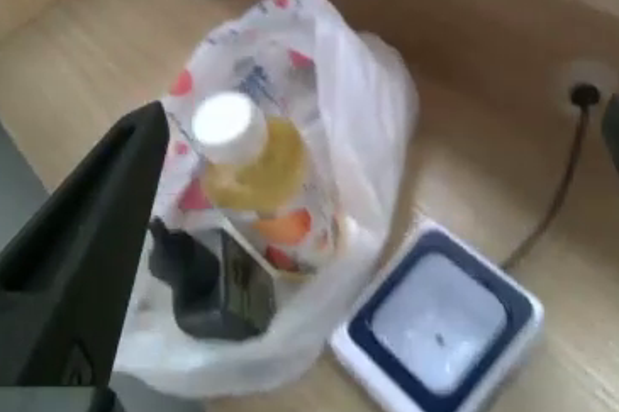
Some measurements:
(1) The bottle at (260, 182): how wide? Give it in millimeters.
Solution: 64 mm
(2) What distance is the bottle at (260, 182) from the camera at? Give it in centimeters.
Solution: 31.8 cm
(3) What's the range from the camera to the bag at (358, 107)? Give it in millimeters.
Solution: 421 mm
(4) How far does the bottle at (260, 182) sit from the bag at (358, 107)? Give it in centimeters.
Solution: 12.8 cm
